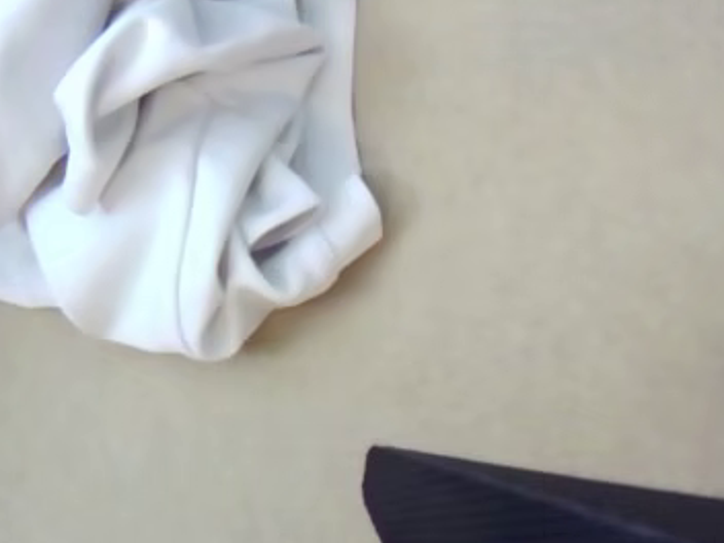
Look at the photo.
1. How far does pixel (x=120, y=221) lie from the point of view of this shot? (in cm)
23.9
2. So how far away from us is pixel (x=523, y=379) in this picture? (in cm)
22.7
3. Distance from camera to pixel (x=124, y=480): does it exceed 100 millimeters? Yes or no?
yes
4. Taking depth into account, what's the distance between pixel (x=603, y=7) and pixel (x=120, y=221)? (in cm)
20.6
